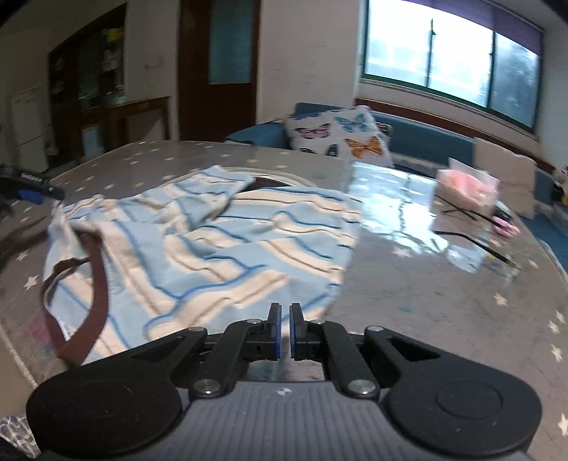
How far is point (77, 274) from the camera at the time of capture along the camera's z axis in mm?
225

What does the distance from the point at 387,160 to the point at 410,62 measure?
1466 mm

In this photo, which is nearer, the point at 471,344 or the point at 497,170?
the point at 471,344

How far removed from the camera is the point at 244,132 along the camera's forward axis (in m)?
1.44

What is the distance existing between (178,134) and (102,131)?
1.41 meters

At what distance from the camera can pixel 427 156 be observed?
5.294 feet

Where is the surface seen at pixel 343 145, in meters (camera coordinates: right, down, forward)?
(0.356, -0.600, 1.475)

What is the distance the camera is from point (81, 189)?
1.429 feet

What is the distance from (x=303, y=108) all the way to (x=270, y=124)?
372 millimetres

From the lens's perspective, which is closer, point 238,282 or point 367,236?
point 238,282

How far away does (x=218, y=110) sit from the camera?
2289 mm

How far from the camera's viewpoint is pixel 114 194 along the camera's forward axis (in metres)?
0.41

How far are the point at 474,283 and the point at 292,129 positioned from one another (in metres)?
1.56

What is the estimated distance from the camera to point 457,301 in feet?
0.76

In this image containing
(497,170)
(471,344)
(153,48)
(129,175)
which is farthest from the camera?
(153,48)

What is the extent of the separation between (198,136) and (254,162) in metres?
2.30

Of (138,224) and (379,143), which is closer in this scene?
(138,224)

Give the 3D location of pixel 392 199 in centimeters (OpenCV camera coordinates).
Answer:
(19.2, -8.1, 43.3)

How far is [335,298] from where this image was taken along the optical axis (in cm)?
23.5

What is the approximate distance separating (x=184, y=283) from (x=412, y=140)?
73.55 inches

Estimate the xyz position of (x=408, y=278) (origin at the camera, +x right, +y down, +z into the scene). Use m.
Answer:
(0.134, 0.036, 0.261)

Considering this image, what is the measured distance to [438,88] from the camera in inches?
76.99

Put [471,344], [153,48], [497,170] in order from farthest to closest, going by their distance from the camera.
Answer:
1. [153,48]
2. [497,170]
3. [471,344]
